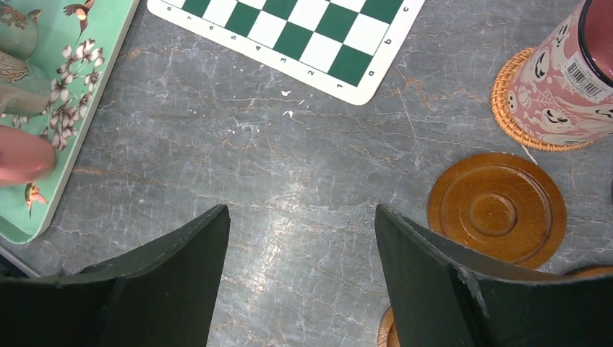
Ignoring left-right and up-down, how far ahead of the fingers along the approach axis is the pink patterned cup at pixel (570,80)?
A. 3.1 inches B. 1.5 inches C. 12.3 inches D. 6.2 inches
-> A
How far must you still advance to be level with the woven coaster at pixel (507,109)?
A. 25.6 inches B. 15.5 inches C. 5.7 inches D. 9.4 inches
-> C
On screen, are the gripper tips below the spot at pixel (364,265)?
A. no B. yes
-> A
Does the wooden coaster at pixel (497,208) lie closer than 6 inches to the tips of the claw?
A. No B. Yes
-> A
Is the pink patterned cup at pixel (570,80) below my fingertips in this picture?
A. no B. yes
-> A
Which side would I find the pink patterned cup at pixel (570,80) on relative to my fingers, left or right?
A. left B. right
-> B
